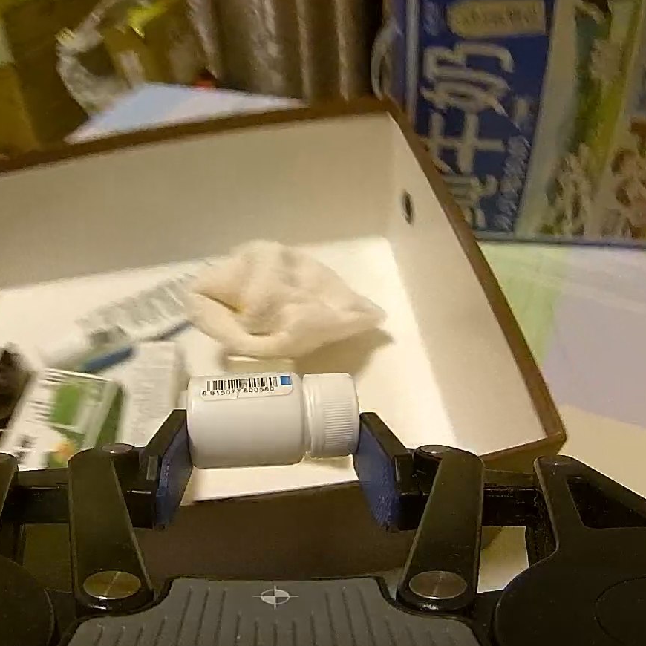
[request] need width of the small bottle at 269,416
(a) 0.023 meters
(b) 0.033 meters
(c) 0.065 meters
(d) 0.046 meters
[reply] a
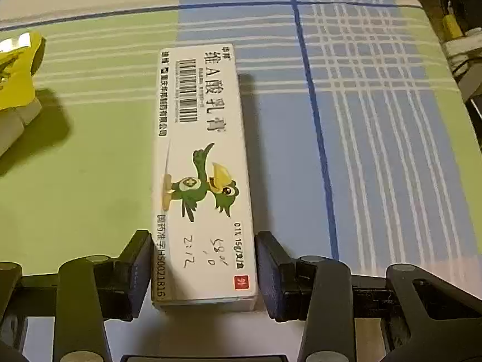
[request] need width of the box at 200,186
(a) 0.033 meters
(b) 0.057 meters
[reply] a
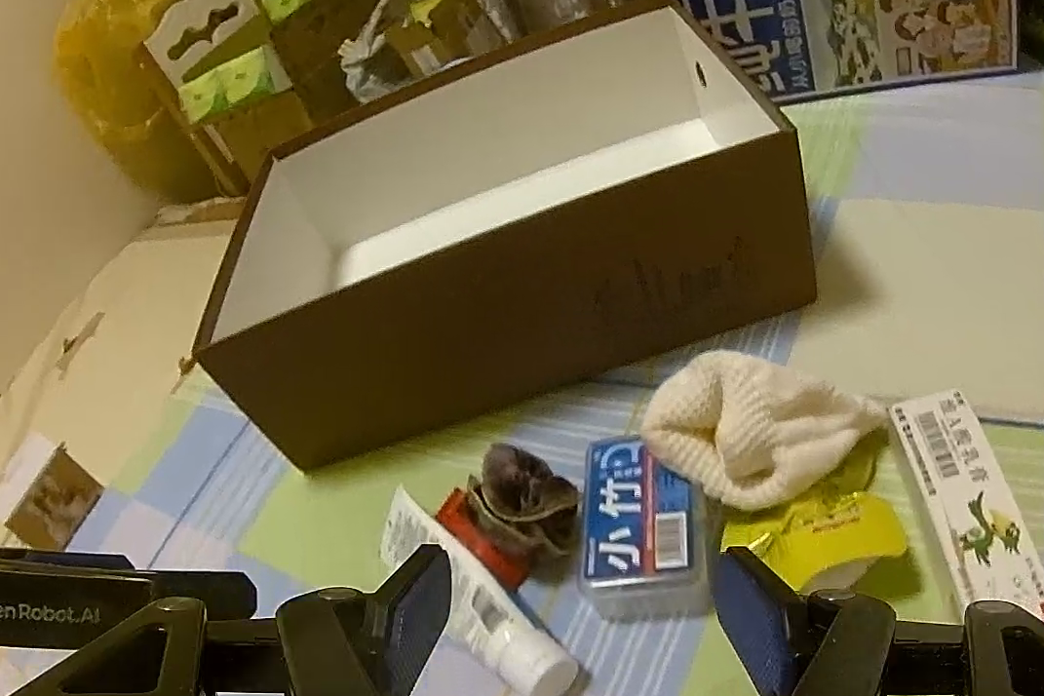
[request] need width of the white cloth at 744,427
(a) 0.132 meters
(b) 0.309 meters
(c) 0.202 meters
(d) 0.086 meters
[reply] d
